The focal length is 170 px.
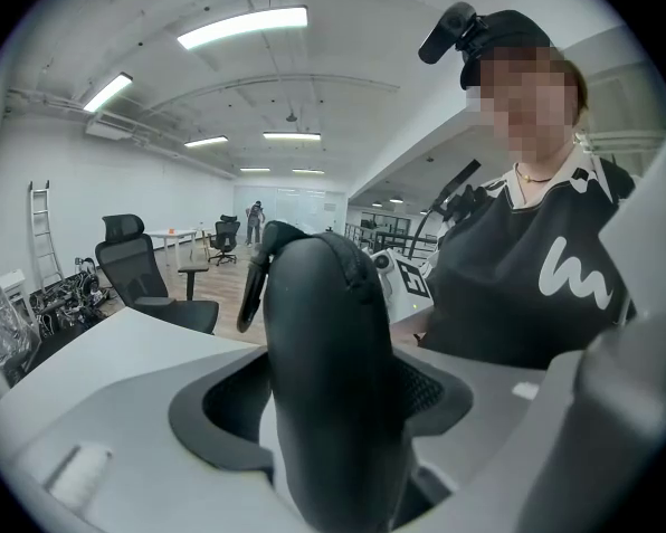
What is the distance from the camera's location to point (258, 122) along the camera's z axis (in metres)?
2.796

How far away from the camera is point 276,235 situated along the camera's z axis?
3.85 inches

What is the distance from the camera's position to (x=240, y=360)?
81 mm

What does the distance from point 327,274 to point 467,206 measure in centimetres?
33.0

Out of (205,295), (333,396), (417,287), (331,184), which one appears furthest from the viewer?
(331,184)

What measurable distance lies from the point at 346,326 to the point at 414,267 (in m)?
0.185

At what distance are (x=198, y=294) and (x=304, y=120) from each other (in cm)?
381.2

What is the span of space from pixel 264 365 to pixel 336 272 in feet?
0.256

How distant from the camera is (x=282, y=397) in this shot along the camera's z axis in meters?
0.083

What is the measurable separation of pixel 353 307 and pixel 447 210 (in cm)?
33.3

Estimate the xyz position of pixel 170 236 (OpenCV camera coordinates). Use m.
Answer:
(-2.830, -0.530, 2.216)

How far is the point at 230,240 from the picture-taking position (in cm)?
323.4

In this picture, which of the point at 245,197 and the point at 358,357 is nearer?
the point at 358,357

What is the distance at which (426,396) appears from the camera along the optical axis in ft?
0.206

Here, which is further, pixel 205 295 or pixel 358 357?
pixel 205 295

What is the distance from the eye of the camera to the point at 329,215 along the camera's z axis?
210.24 inches

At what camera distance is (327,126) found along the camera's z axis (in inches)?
116.97

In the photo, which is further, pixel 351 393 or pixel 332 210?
pixel 332 210

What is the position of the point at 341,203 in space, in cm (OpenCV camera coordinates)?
(27.7, -202.9, 527.2)

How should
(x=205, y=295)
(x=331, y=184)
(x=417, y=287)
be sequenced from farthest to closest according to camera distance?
1. (x=331, y=184)
2. (x=205, y=295)
3. (x=417, y=287)

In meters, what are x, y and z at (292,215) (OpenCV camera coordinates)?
(-1.347, -1.712, 5.371)

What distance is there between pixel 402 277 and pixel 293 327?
15.5 centimetres

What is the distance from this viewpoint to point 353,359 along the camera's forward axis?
77 mm
